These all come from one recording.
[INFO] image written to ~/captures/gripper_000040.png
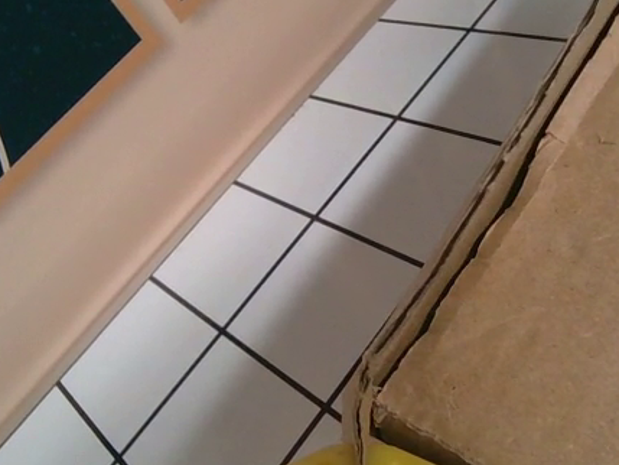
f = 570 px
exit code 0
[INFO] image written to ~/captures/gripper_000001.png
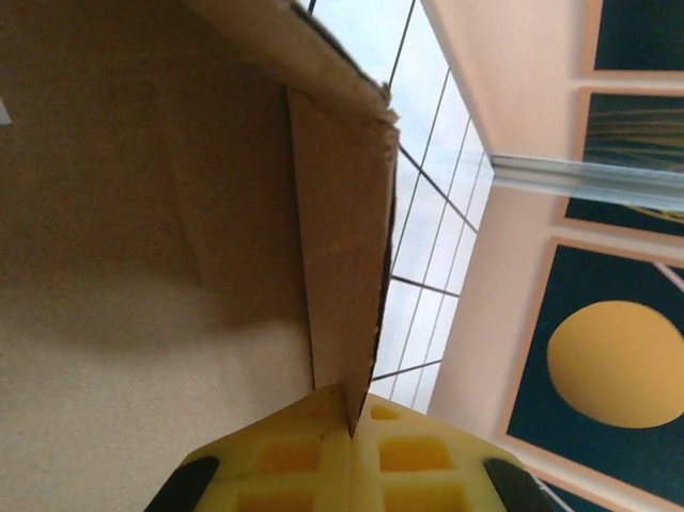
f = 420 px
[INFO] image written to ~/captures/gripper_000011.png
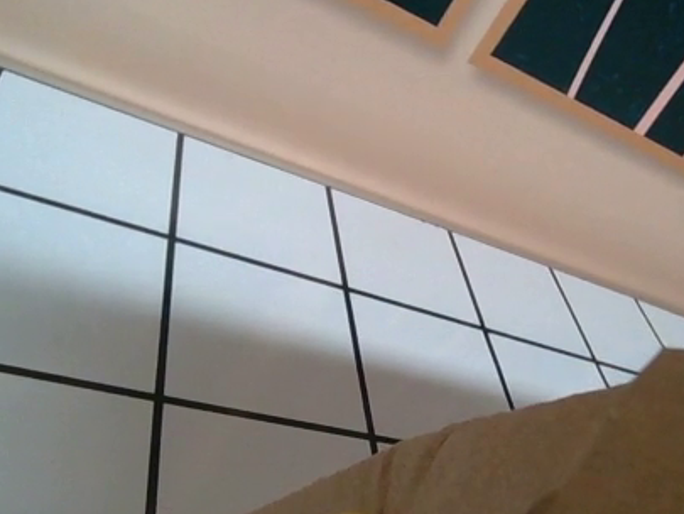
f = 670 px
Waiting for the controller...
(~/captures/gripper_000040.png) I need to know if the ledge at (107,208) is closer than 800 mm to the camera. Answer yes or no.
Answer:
yes
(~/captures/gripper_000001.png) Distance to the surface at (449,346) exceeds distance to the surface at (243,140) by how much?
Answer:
approx. 471 mm
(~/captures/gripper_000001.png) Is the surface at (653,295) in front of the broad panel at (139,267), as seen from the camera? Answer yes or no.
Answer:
no
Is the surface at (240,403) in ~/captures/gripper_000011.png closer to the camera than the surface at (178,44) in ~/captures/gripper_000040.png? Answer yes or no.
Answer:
yes
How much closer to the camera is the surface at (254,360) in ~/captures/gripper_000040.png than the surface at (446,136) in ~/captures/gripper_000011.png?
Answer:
137 mm
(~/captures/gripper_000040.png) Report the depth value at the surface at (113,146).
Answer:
approx. 438 mm
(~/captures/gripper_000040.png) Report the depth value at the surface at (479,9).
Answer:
approx. 461 mm
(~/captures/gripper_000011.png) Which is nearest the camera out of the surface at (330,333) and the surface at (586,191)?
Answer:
the surface at (330,333)
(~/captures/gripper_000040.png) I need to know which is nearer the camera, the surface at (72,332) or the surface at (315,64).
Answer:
the surface at (72,332)
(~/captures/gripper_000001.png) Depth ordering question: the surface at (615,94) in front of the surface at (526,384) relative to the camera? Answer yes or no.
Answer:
yes
